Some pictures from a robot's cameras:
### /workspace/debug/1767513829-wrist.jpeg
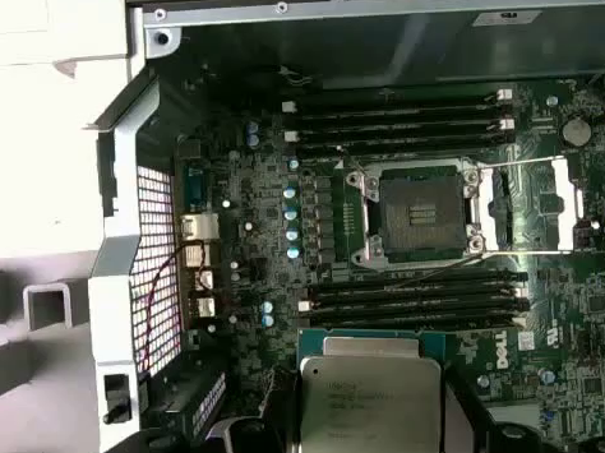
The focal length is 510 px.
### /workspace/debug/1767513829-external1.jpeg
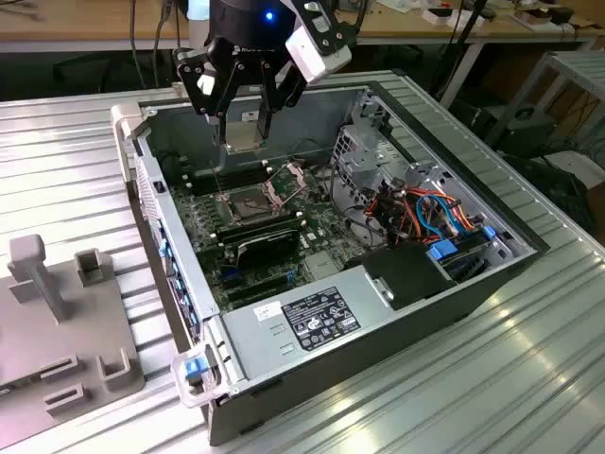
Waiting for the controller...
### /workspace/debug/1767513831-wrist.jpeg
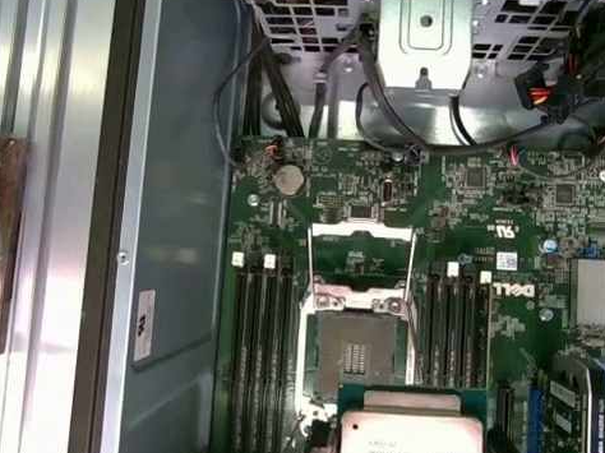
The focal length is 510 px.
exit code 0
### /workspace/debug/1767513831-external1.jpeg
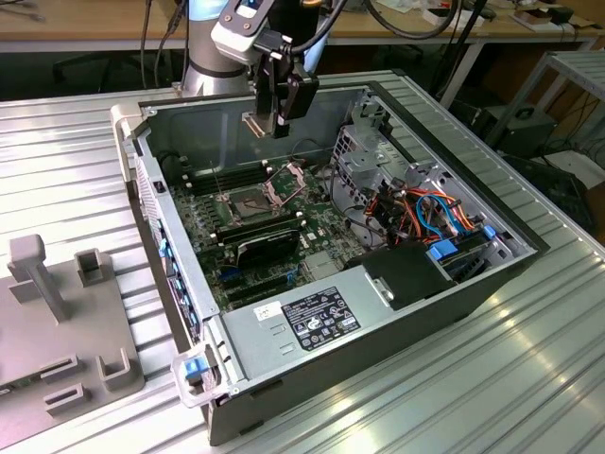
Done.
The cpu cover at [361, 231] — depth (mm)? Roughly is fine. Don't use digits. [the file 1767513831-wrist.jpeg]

three hundred thirty millimetres

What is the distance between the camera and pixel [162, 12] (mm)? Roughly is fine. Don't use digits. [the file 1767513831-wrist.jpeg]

two hundred one millimetres

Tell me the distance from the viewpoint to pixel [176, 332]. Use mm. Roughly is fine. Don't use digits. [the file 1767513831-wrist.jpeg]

two hundred seventy-one millimetres

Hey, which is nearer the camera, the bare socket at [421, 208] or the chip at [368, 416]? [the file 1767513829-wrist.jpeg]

the chip

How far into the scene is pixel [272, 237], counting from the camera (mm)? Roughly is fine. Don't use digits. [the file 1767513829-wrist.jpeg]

three hundred fifty-six millimetres

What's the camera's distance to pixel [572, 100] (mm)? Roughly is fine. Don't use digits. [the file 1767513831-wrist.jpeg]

two hundred thirty-five millimetres

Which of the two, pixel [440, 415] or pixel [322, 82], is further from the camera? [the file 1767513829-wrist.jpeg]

pixel [322, 82]

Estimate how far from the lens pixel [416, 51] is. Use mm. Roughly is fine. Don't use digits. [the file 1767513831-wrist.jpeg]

two hundred fifty-three millimetres

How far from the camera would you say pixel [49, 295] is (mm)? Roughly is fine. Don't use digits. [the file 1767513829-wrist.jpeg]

three hundred forty-nine millimetres

